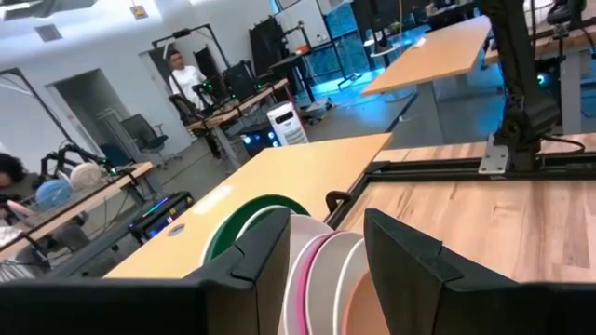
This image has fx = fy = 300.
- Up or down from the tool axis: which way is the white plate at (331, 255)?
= down
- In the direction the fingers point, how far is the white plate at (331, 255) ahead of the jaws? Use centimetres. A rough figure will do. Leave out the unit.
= 25
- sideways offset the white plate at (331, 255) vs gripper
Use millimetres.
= right: 31
